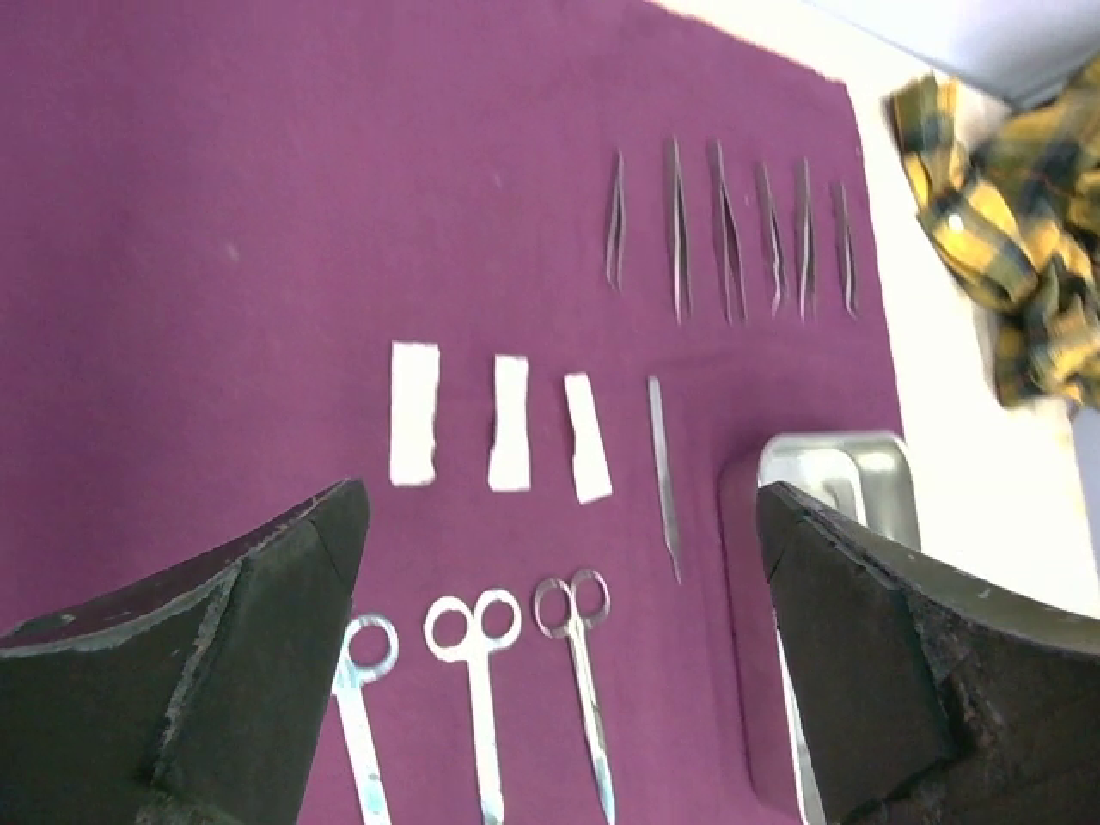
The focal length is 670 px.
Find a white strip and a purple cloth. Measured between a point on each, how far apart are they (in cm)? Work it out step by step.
White strip: pixel (509, 456), depth ≈ 36.6 cm
Purple cloth: pixel (253, 193), depth ≈ 32.1 cm
Difference in the image plane ≈ 17.6 cm
Depth difference = 36.6 − 32.1 = 4.5 cm
Straight-line distance = √(difference in the image plane² + depth difference²) = √(17.6² + 4.5²) = 18.2 cm
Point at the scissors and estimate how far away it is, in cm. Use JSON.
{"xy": [475, 645], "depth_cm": 34.1}
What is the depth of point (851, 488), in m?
0.504
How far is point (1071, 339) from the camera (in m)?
0.602
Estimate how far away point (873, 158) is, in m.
0.599
